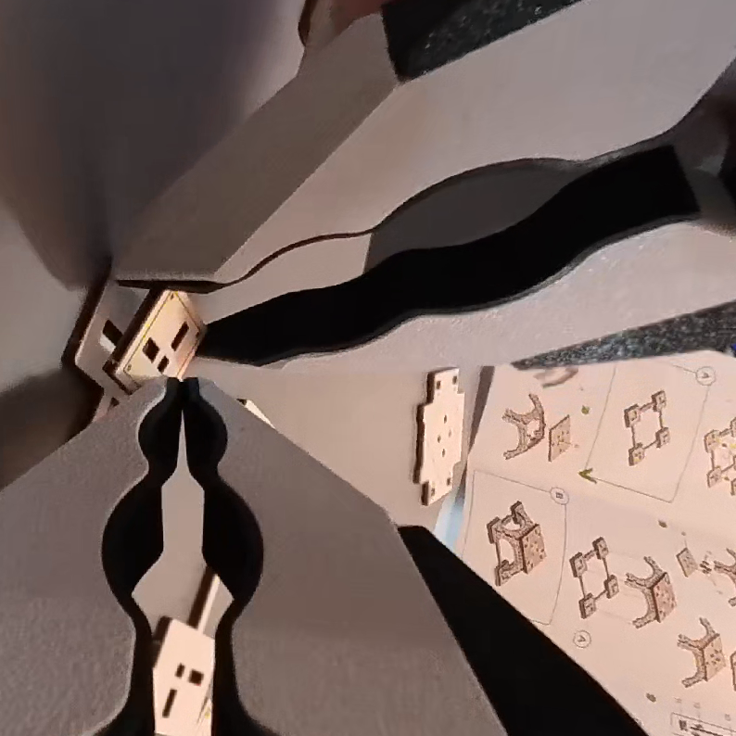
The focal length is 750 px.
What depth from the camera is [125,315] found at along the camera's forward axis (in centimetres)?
14.6

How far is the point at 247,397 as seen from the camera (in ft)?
0.641

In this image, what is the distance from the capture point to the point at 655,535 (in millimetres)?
407

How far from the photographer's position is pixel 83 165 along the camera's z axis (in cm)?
13.8

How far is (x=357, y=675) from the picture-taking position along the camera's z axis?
74mm

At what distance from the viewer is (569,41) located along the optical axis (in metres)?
0.105

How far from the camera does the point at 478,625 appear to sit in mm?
84

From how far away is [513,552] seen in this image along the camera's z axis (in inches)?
14.84
